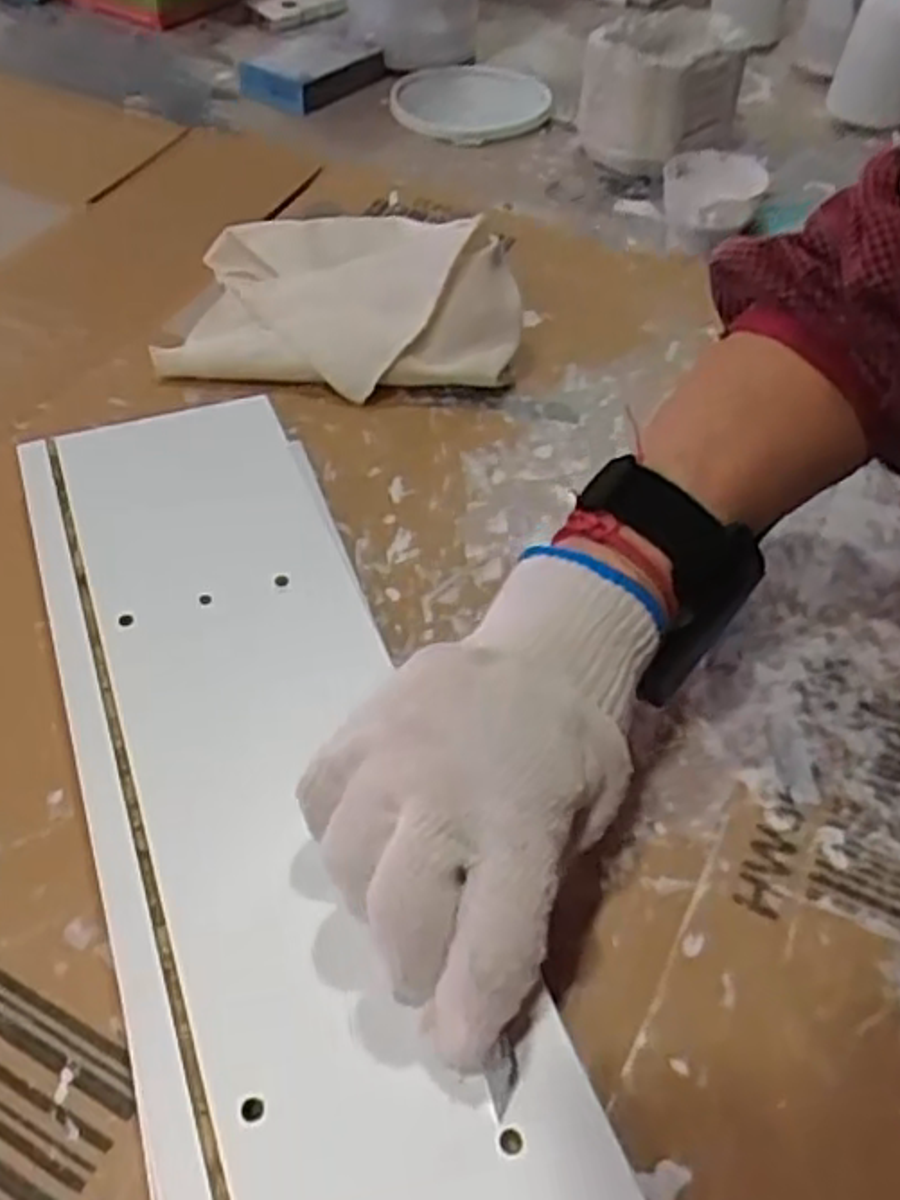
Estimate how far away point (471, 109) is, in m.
0.838
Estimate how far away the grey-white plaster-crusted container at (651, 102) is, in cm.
77.7
